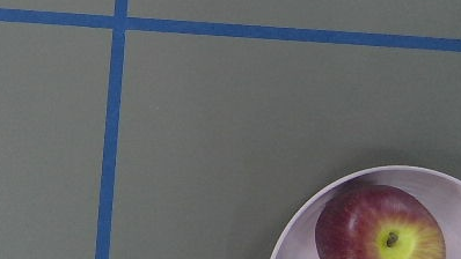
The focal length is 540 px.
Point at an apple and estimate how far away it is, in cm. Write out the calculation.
Location: (379, 238)
Edges: (316, 245), (444, 245)
Size in pixels = 444 - 316 = 128 px
True size ≈ 7.9 cm
Depth = focal length · true size / size in pixels = 540 · 7.9 / 128 = 33.3 cm
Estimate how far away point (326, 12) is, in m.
0.429
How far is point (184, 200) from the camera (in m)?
0.408
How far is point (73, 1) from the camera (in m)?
0.424
